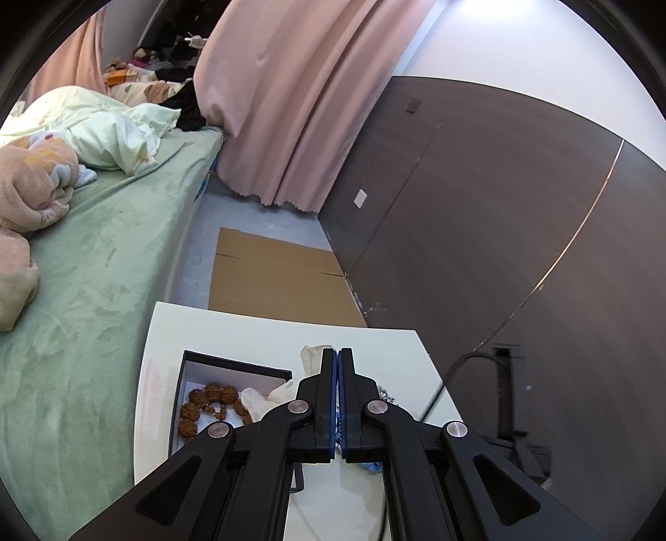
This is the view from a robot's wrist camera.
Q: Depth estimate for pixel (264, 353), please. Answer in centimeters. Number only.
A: 30
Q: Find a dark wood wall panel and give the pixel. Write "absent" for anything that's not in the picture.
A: (499, 187)
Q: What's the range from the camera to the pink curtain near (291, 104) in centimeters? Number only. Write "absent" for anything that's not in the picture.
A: 117
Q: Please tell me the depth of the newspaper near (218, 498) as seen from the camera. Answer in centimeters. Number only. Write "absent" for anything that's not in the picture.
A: absent
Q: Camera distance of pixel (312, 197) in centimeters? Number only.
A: 164
